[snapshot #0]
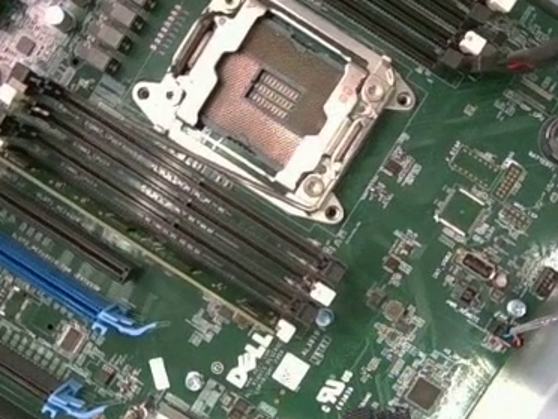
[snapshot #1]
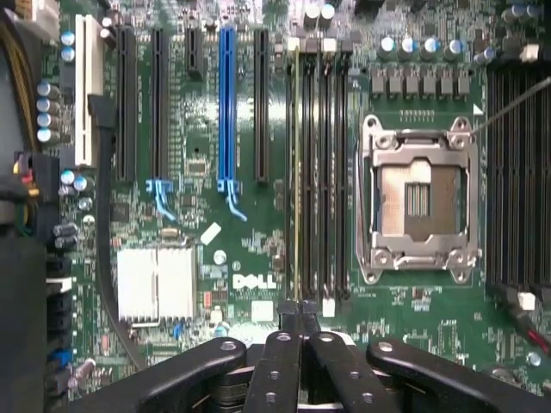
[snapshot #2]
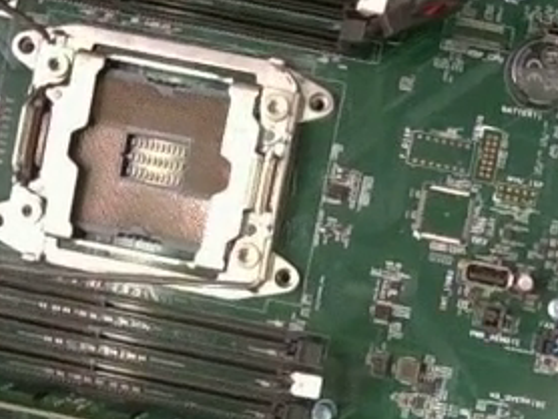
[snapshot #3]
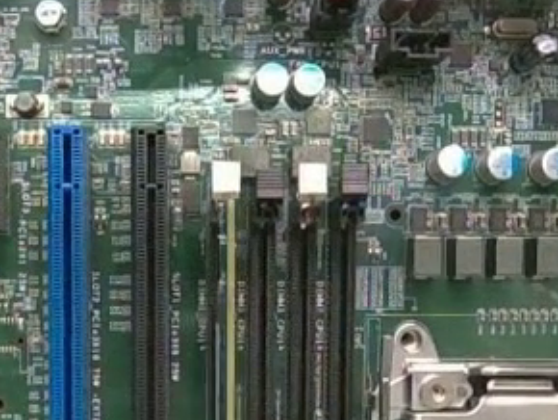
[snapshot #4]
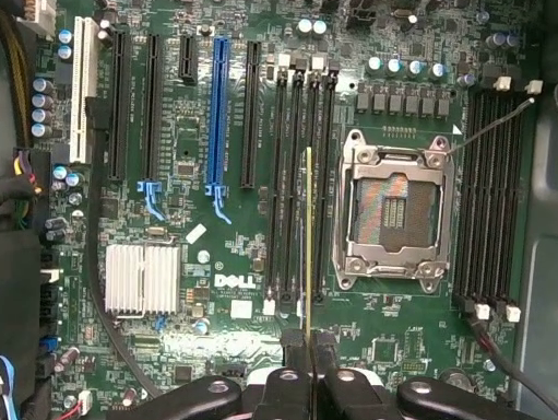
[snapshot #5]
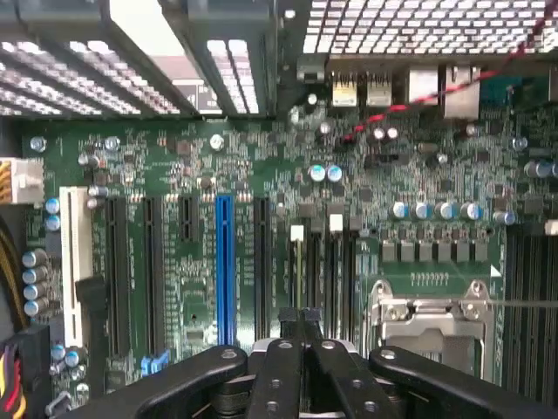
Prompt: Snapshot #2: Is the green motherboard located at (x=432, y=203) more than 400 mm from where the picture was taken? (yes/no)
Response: no

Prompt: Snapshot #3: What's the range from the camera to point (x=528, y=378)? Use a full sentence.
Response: From the lens, point (x=528, y=378) is about 201 mm away.

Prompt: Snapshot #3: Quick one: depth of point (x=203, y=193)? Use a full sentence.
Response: Looking through the camera, point (x=203, y=193) is about 196 mm away.

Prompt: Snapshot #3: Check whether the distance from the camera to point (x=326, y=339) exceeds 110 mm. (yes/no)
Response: yes

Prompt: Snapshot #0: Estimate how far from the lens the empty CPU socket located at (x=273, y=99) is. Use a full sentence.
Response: In camera coordinates, the empty CPU socket located at (x=273, y=99) has a depth of 253 mm.

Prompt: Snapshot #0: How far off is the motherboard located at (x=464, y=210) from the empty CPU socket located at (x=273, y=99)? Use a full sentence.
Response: The segment joining the empty CPU socket located at (x=273, y=99) and the motherboard located at (x=464, y=210) has a length of 93 mm.

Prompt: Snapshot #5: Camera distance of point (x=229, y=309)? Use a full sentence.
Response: Point (x=229, y=309) appears at a camera distance of 192 mm.

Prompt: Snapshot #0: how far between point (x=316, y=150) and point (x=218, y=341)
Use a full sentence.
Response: Taking depth into account, point (x=316, y=150) and point (x=218, y=341) are 92 mm apart.

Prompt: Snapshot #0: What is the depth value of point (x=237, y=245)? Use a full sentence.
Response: The range from the camera to point (x=237, y=245) is 252 mm.

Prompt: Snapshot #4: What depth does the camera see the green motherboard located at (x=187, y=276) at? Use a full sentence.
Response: From where the picture was taken, the green motherboard located at (x=187, y=276) is about 278 mm away.

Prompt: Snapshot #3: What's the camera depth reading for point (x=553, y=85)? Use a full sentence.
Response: The camera is separated from point (x=553, y=85) by 212 mm.

